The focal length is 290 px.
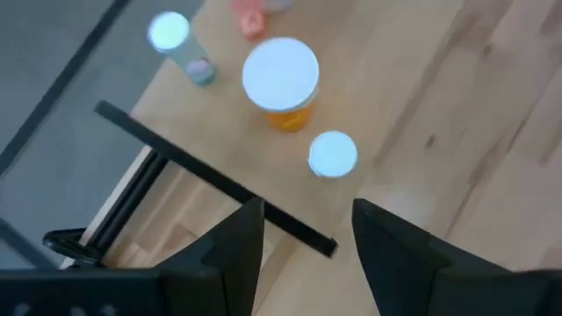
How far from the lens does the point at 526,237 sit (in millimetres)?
328

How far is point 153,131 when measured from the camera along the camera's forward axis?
234mm

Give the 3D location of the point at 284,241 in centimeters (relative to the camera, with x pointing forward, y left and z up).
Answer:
(35.2, -0.1, -10.0)

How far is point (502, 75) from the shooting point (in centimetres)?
36.0

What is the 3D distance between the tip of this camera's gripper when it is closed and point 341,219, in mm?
109

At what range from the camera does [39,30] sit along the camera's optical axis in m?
1.28

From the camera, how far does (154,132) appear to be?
0.768ft

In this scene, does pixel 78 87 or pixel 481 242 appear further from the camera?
pixel 78 87

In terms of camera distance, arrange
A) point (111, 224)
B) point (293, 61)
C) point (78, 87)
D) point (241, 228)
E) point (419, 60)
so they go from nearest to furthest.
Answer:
point (241, 228) → point (293, 61) → point (419, 60) → point (111, 224) → point (78, 87)

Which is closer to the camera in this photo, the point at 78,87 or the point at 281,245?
the point at 281,245

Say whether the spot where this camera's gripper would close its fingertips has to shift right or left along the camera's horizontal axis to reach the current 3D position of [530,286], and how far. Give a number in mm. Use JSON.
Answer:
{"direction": "right", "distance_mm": 23}

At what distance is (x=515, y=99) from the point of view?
354mm

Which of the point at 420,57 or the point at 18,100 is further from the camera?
the point at 18,100

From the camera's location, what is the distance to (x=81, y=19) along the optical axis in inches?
49.98

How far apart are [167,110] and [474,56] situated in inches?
15.01

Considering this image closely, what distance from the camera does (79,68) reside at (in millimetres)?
1215

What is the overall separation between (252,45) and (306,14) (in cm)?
5.2

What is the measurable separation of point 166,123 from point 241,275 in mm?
193

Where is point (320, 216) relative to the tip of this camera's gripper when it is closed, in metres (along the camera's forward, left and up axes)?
(0.102, -0.018, -0.022)

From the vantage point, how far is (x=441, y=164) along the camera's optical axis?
35.0cm

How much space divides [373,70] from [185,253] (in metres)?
0.21

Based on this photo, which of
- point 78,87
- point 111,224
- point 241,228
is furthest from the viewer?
point 78,87

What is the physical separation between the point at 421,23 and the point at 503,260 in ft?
0.94

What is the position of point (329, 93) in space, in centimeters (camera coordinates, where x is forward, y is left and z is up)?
(22.6, -3.7, 5.3)

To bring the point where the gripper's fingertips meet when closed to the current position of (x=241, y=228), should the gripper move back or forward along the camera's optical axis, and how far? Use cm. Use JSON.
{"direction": "back", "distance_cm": 3.1}

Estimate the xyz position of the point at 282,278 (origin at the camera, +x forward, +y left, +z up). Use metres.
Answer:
(0.346, 0.001, -0.144)

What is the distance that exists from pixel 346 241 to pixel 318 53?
22.3cm
